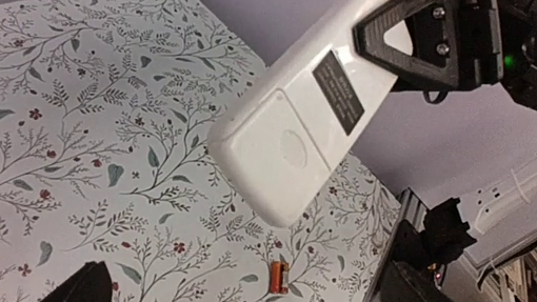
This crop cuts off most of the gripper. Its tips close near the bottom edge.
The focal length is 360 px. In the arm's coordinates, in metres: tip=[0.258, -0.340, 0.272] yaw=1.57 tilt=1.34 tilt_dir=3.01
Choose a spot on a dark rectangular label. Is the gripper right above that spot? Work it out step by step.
Dark rectangular label: at (334, 82)
Spot straight below the gripper: below the image
Error right in the image ~ 0.028 m
Error up in the image ~ 0.085 m
Image right, in the arm's axes = (cos(yaw), sin(yaw)) = (cos(1.57), sin(1.57)) = (0.001, 1.000)
Image up, in the arm's axes = (-sin(yaw), cos(yaw)) = (-1.000, 0.001)
Move = error right * image right + error up * image up = 0.028 * (0.001, 1.000) + 0.085 * (-1.000, 0.001) = (-0.085, 0.028) m
Goal = tip + move = (0.258, -0.340) + (-0.085, 0.028) = (0.173, -0.312) m
Distance to move = sqrt((-0.085)**2 + 0.028**2) = 0.089 m
Lined up (within 0.02 m)? 0.089 >= 0.02, so no
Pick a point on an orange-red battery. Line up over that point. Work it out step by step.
Orange-red battery: at (280, 268)
Spot straight below the gripper: below the image
Error right in the image ~ 0.201 m
Error up in the image ~ 0.149 m
Image right, in the arm's axes = (cos(yaw), sin(yaw)) = (cos(1.57), sin(1.57)) = (0.001, 1.000)
Image up, in the arm's axes = (-sin(yaw), cos(yaw)) = (-1.000, 0.001)
Move = error right * image right + error up * image up = 0.201 * (0.001, 1.000) + 0.149 * (-1.000, 0.001) = (-0.149, 0.201) m
Goal = tip + move = (0.258, -0.340) + (-0.149, 0.201) = (0.109, -0.139) m
Distance to move = sqrt((-0.149)**2 + 0.201**2) = 0.250 m
Lined up to begin with (within 0.02 m)? 0.250 >= 0.02, so no
